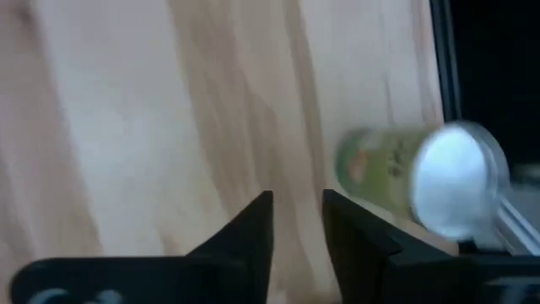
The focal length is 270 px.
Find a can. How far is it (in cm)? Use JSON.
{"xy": [428, 172], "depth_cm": 15.5}
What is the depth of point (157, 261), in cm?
3.5
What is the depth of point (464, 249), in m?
0.28
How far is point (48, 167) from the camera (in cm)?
19.8
